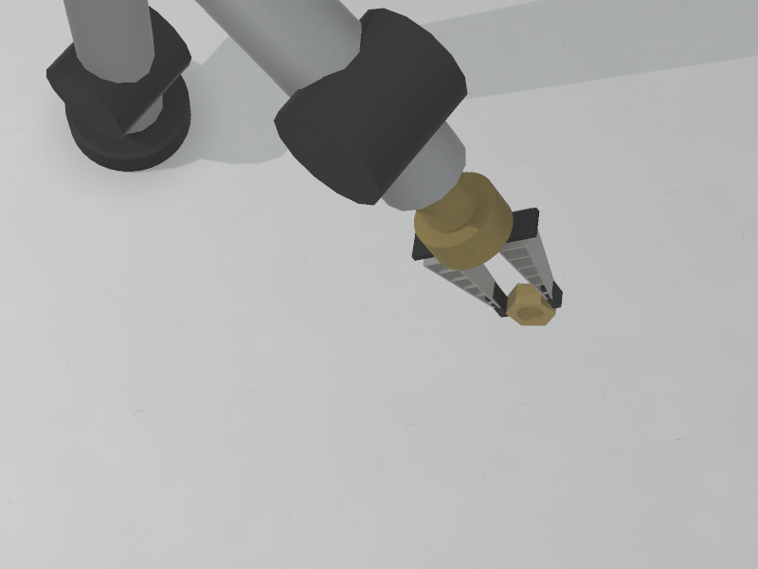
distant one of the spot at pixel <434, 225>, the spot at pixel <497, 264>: spot at pixel <497, 264>
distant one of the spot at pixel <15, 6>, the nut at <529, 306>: spot at pixel <15, 6>
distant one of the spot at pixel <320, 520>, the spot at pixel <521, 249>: spot at pixel <320, 520>
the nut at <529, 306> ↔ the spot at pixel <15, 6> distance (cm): 62.4
